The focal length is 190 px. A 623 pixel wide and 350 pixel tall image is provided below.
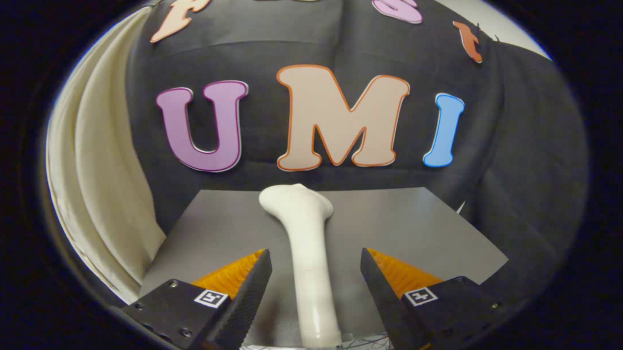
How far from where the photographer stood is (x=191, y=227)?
0.801 feet

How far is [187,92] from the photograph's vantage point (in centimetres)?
38.9

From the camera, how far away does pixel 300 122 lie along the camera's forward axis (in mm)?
465

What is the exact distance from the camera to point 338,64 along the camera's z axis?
39.9 cm

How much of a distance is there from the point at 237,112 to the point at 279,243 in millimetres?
387

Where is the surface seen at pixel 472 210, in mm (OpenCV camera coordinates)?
(862, 218, 712)

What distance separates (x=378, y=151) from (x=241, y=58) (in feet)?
1.610

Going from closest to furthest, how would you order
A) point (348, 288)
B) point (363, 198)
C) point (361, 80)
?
point (348, 288) < point (363, 198) < point (361, 80)

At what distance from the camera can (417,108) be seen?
1.527 ft

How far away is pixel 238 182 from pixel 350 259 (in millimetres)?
438

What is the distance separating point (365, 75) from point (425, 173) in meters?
0.430

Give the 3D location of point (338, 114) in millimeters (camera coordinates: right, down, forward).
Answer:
(69, -182, 464)

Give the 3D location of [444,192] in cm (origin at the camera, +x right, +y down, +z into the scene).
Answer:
(55.0, 8.1, 63.3)

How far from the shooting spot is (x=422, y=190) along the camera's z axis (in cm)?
41.1

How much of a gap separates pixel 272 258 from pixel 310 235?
66 millimetres

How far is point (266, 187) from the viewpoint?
1.826 ft

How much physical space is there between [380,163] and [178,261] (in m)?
0.565

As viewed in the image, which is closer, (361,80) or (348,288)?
(348,288)

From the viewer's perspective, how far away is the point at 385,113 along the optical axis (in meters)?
0.469

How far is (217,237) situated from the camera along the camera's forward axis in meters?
0.233

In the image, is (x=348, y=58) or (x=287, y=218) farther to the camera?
(x=348, y=58)

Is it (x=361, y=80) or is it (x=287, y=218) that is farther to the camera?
(x=361, y=80)

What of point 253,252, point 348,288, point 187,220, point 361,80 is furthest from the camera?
point 361,80
